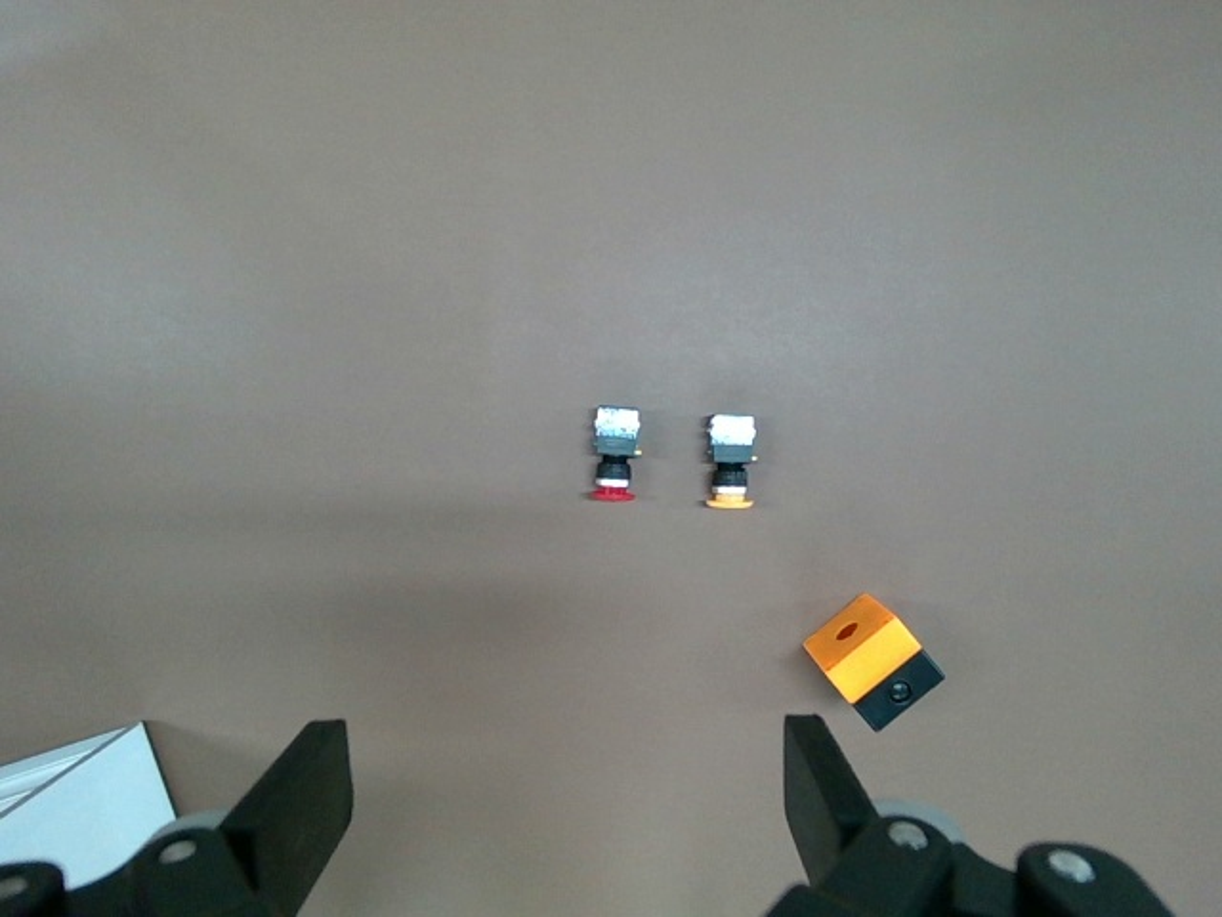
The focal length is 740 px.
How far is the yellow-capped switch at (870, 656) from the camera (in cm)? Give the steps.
True span ≈ 8.9 cm
Opposite edges: (837, 616), (909, 704)
Apparent span = √((909 − 837)² + (704 − 616)²) = 114 px
Depth = focal length × true span / apparent span = 740 × 8.9 / 114 = 57.8 cm
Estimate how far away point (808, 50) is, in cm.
60.4
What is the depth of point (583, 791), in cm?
66.2
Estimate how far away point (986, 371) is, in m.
0.629
